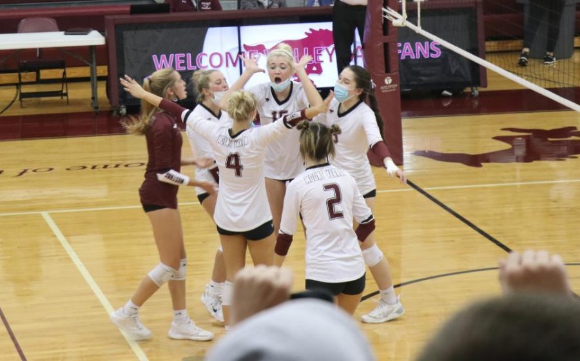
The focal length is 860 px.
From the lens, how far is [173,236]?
5652 millimetres

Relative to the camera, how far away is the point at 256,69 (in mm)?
6480

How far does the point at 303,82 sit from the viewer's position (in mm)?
6488

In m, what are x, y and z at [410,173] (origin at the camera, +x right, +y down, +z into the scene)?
(1.44, -0.08, 10.30)

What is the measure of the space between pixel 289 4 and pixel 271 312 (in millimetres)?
18007

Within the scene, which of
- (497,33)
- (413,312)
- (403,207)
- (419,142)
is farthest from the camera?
(497,33)

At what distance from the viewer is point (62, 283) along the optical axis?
693 cm

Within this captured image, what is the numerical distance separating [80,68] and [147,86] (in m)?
12.5

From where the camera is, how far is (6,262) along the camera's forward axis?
749cm

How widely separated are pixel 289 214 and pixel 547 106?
33.2 ft

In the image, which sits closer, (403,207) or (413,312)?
(413,312)

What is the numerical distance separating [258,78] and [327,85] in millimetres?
1120

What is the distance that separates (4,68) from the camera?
1734 centimetres

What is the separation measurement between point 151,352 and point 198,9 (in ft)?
33.0

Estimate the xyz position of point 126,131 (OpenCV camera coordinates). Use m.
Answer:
(-2.43, -0.73, 12.84)

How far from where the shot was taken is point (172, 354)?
5633mm

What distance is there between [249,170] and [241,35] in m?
8.69

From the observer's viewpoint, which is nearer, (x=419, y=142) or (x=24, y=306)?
(x=24, y=306)

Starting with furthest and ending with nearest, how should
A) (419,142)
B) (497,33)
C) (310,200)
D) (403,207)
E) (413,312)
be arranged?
(497,33) > (419,142) > (403,207) > (413,312) > (310,200)

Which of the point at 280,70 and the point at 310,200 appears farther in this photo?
the point at 280,70

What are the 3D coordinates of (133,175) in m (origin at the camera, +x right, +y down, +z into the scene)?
(-1.88, -0.07, 10.40)

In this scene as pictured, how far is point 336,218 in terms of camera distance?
4906mm

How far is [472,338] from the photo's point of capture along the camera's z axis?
86cm
